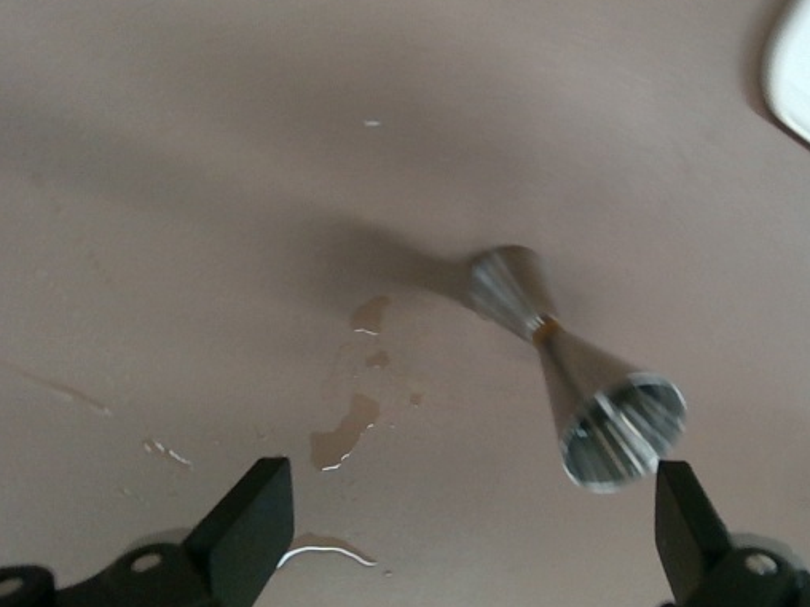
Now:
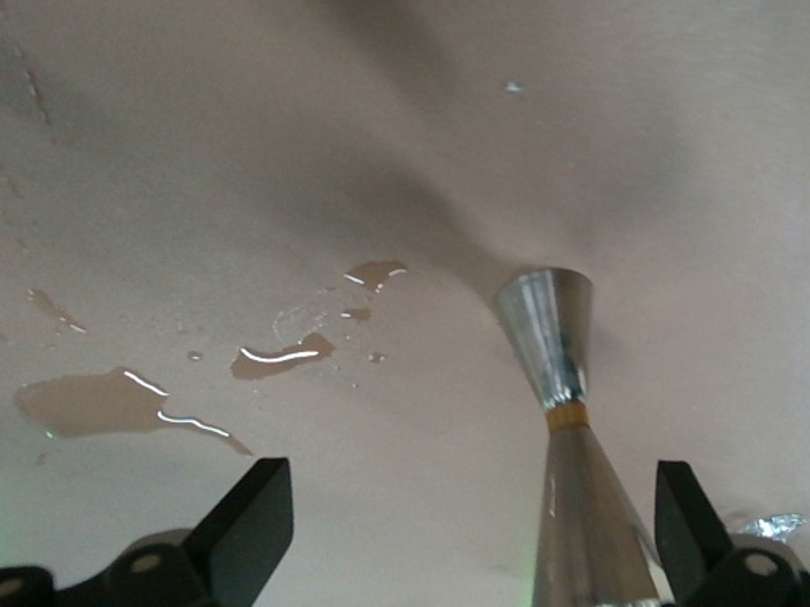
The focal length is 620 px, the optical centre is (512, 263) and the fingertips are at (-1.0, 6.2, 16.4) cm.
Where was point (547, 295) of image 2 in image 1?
[497, 266]
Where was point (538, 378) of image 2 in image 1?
[516, 325]
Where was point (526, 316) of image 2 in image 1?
[488, 290]
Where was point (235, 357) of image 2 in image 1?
[310, 448]
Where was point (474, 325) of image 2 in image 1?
[468, 329]
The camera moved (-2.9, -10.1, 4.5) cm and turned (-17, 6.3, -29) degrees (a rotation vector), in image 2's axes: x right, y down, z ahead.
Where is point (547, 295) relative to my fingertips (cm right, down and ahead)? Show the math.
Match in image 1: (497, 266)
Lens distortion: small
Corrected for the turn = (497, 266) rotated by (17, -6.3, 29) degrees = (477, 58)
Disparity in y = 58 − 295 = -237 px
Pixels from centre = 58 − 263 = -205 px
Depth = (focal length × move down − pixels from centre × move ahead) ÷ disparity = (620 × (-10.1) − (-205) × 4.5) ÷ (-237) = (-6262 − (-922.5)) ÷ (-237) = -5339.5 ÷ (-237) = 22.5 cm
Right of the camera = (x − centre x) × depth ÷ focal length = (547 − 512) × 22.5 ÷ 620 = 1.3 cm
Down from the camera = (y − centre y) × depth ÷ focal length = (295 − 263) × 22.5 ÷ 620 = 1.2 cm
From the fingertips = (right, down, depth) − fingertips = (1.3, 1.2, 22.5) − (-1.0, 6.2, 16.4) = (2.3, -5.0, 6.1) cm
Would closing now pinch that exact spot? no
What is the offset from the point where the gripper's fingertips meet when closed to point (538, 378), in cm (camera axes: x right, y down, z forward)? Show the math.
Match in image 1: (516, 325)
Lens distortion: small
Corrected for the turn = (516, 325) rotated by (17, -6.3, 29) degrees = (465, 123)
Disparity in y = 123 − 378 = -255 px
Pixels from centre = 123 − 263 = -140 px
Depth = (focal length × move down − pixels from centre × move ahead) ÷ disparity = (620 × (-10.1) − (-140) × 4.5) ÷ (-255) = (-6262 − (-630)) ÷ (-255) = -5632 ÷ (-255) = 22.1 cm
Right of the camera = (x − centre x) × depth ÷ focal length = (538 − 512) × 22.1 ÷ 620 = 0.9 cm
Down from the camera = (y − centre y) × depth ÷ focal length = (378 − 263) × 22.1 ÷ 620 = 4.1 cm
From the fingertips = (right, down, depth) − fingertips = (0.9, 4.1, 22.1) − (-1.0, 6.2, 16.4) = (1.9, -2.1, 5.7) cm
Would closing now pinch that exact spot? no
